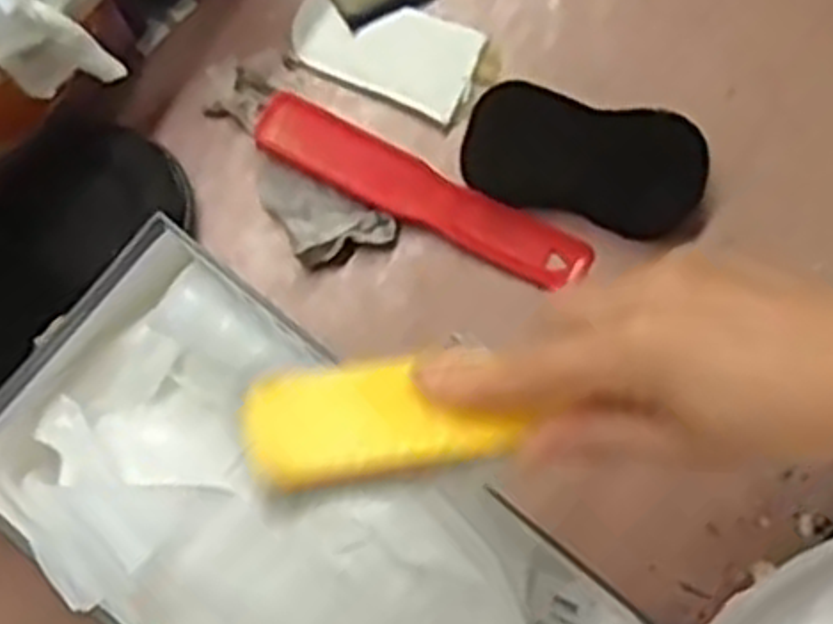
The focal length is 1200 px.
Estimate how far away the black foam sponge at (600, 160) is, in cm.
63.6
